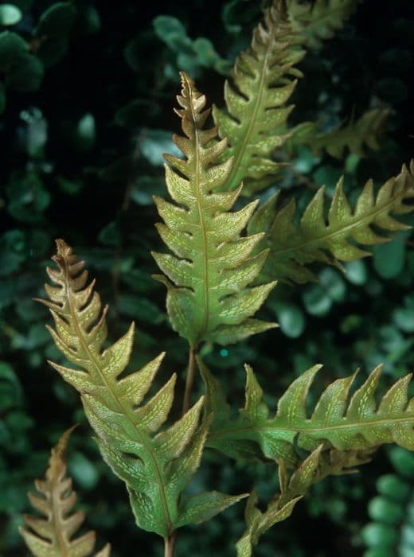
est. length of the fern leaflet seen at <123, 409> (centimetres): 12
the frond tip seen at <208, 238> longest visible dimension (centimetres): 11
object width the frond tip seen at <208, 238> (centimetres): 5
